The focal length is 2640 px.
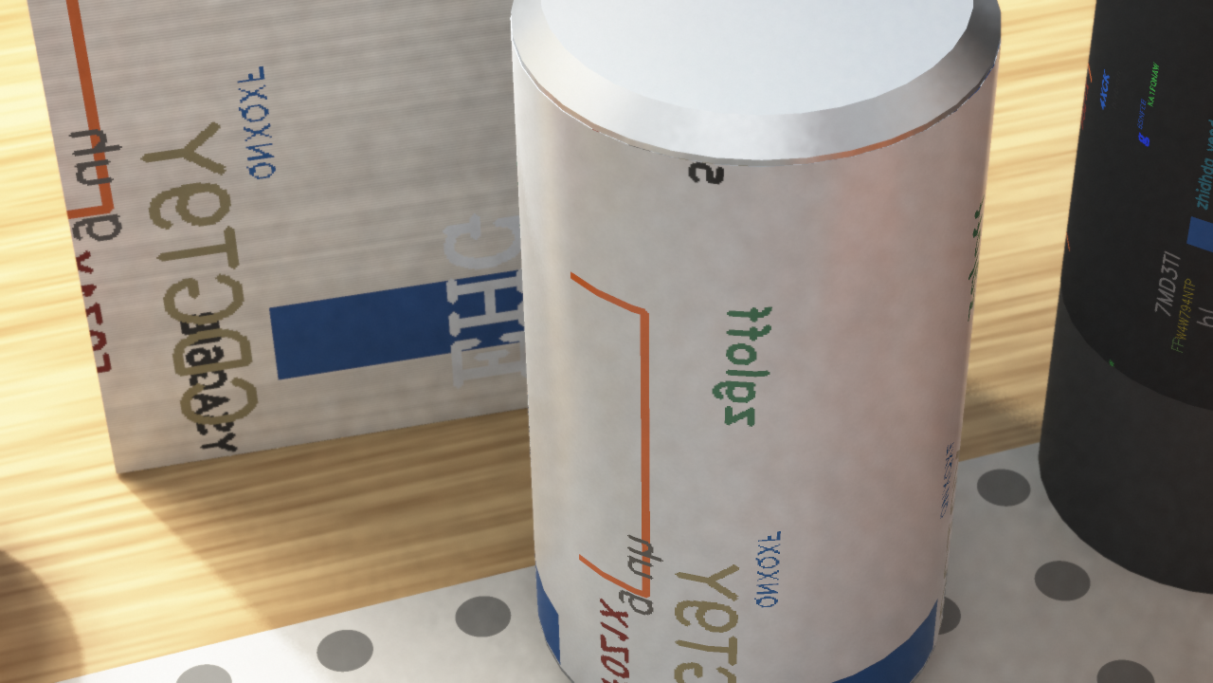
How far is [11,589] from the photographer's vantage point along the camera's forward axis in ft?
1.446

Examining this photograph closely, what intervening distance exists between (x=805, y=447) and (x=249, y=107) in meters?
0.111

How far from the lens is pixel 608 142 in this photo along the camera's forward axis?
338 mm

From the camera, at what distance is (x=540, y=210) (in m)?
0.359

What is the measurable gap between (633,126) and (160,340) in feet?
0.446

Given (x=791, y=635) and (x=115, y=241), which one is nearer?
(x=791, y=635)

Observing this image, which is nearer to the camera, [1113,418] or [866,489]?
[866,489]

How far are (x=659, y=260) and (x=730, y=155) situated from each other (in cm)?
2.1

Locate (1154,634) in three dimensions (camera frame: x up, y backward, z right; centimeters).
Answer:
(-4.7, -42.9, 8.9)

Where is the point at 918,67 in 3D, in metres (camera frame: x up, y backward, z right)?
(0.035, -0.339, 0.040)

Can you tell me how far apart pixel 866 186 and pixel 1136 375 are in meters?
0.095

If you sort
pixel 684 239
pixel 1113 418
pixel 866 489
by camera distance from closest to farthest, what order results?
pixel 684 239 → pixel 866 489 → pixel 1113 418

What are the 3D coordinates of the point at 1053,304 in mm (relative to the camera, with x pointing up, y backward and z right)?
(7, -492, 83)

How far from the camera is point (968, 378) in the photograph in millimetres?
477

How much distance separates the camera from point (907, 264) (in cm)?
35.1

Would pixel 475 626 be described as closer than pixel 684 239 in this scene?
No

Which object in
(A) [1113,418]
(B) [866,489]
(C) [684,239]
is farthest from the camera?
(A) [1113,418]

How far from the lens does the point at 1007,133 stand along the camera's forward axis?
532 millimetres

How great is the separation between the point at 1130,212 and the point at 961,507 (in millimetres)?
74

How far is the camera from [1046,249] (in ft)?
1.654

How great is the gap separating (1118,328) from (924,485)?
1.94 inches

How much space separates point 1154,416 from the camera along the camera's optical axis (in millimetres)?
417

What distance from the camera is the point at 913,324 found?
0.359 meters
